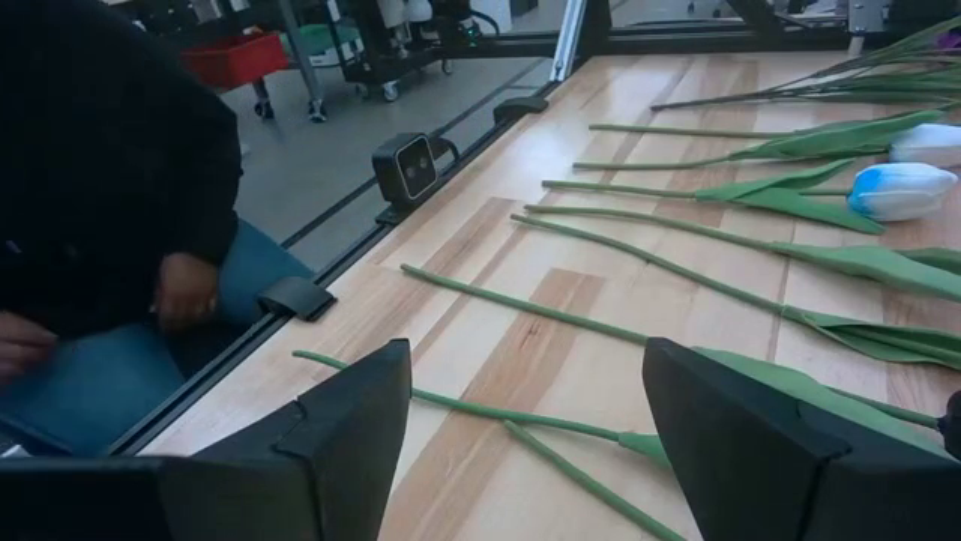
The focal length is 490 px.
For the fingers to point straight at the leaf at (x=783, y=374), how much horizontal and vertical travel is needed, in cm? right by 12.4 centimeters, then down by 6.3 centimeters
